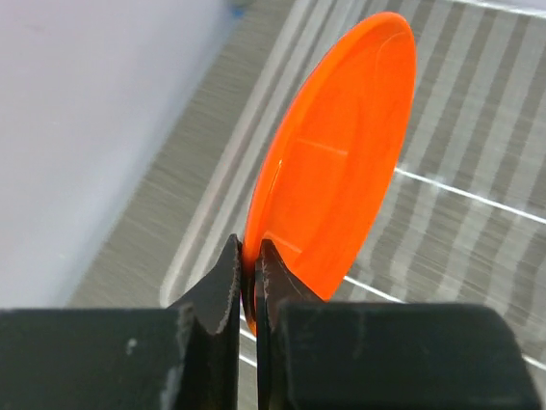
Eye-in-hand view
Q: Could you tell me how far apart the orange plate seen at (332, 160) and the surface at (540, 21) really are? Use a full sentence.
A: The straight-line distance between the orange plate seen at (332, 160) and the surface at (540, 21) is 12.9 inches.
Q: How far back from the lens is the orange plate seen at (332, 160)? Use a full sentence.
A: The orange plate seen at (332, 160) sits 7.6 inches from the camera.
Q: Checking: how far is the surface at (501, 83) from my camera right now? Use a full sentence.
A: The z-distance from the camera to the surface at (501, 83) is 14.5 inches.
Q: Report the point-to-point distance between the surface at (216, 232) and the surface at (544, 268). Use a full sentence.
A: As the crow flies, the surface at (216, 232) to the surface at (544, 268) is 11.8 inches.
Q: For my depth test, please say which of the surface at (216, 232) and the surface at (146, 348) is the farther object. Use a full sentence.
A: Comparing the surface at (146, 348) and the surface at (216, 232), the more distant object is the surface at (216, 232).
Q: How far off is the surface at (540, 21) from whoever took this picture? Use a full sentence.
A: Judging by eye, the surface at (540, 21) is 14.6 inches from the camera.
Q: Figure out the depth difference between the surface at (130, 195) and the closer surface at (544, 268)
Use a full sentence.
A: Depth-wise, the surface at (130, 195) exceeds the surface at (544, 268) by 3.7 inches.
